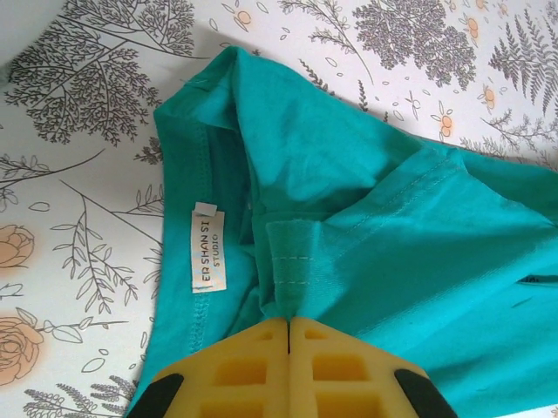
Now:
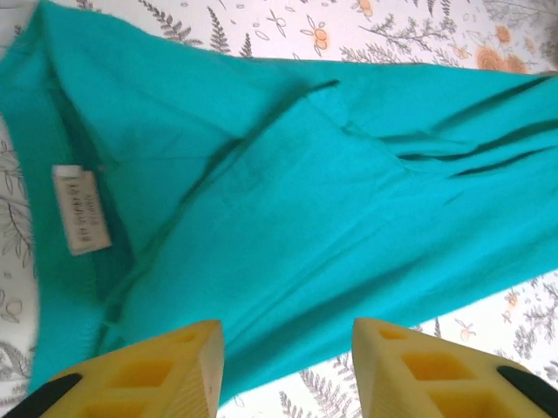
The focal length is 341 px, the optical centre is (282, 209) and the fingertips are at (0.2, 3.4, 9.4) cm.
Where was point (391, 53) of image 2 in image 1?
[502, 149]
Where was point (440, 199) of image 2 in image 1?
[510, 302]
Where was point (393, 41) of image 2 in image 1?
[506, 137]
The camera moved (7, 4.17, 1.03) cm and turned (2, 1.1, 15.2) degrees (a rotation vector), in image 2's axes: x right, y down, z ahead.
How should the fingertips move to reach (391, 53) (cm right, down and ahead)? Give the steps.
In image 1: (502, 149)
Lens distortion: small
Without the rotation = (502, 149) rotated by (-2, -1.1, -15.2) degrees = (470, 108)
Disparity in x = 470 - 391 = 79 px
Pixels from centre = 470 - 282 = 188 px
Depth = (focal length * move right - pixels from centre * move ahead) / disparity = (341 * 7 - 188 * 1.03) / 79 = (2387 - 193.64) / 79 = 2193.36 / 79 = 27.8 cm
Right of the camera ~ 9.0 cm
Down from the camera ~ -12.9 cm
From the fingertips = (right, down, depth) - fingertips = (9.0, -12.9, 27.8) - (0.2, 3.4, 9.4) = (8.8, -16.3, 18.4) cm
Between the fingers? no
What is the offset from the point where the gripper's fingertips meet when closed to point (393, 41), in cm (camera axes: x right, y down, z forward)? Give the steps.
In image 1: (506, 137)
Lens distortion: small
Without the rotation = (506, 137) rotated by (-2, -1.1, -15.2) degrees = (470, 96)
Disparity in x = 470 - 393 = 77 px
Pixels from centre = 470 - 282 = 188 px
Depth = (focal length * move right - pixels from centre * move ahead) / disparity = (341 * 7 - 188 * 1.03) / 77 = (2387 - 193.64) / 77 = 2193.36 / 77 = 28.5 cm
Right of the camera ~ 9.5 cm
Down from the camera ~ -14.2 cm
From the fingertips = (right, down, depth) - fingertips = (9.5, -14.2, 28.5) - (0.2, 3.4, 9.4) = (9.3, -17.6, 19.1) cm
Between the fingers? no
